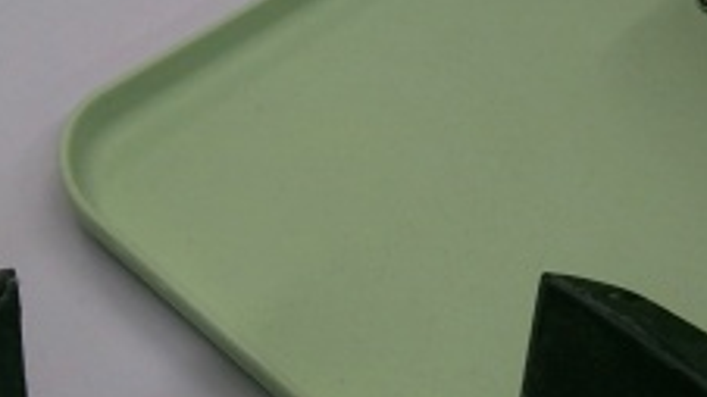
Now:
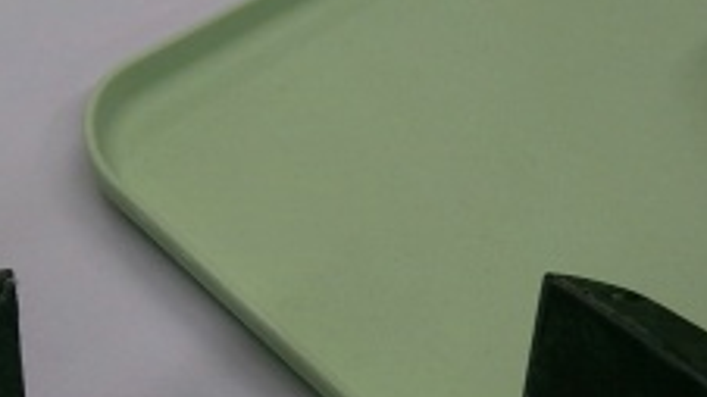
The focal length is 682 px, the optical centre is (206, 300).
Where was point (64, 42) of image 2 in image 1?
[39, 70]
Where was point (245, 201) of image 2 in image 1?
[223, 226]
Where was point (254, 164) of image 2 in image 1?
[232, 187]
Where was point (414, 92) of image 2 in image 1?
[392, 108]
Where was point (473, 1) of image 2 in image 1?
[450, 13]
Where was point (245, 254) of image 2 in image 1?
[224, 280]
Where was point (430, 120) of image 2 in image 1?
[408, 136]
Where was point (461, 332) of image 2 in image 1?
[443, 351]
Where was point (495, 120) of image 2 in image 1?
[474, 133]
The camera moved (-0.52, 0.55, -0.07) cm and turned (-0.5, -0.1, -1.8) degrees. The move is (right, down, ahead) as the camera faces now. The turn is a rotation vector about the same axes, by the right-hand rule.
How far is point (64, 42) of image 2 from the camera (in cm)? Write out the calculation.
Match in image 1: (39, 70)
Lens distortion: small
Without the rotation = (39, 70) rotated by (0.5, 0.1, 1.8) degrees = (47, 58)
Shift in x = 47 - 64 = -17 px
Pixels from centre = 47 - 206 = -159 px
Depth = (focal length * move right - pixels from centre * move ahead) / shift = (682 * (-0.52) - (-159) * (-0.07)) / (-17) = (-354.64 - 11.13) / (-17) = -365.77 / (-17) = 21.5 cm
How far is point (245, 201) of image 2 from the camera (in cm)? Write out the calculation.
Match in image 1: (223, 226)
Lens distortion: small
Without the rotation = (223, 226) rotated by (0.5, 0.1, 1.8) degrees = (227, 221)
Shift in y = 221 - 201 = 20 px
Pixels from centre = 221 - 300 = -79 px
Depth = (focal length * move down - pixels from centre * move ahead) / shift = (682 * 0.55 - (-79) * (-0.07)) / 20 = (375.1 - 5.53) / 20 = 369.57 / 20 = 18.5 cm
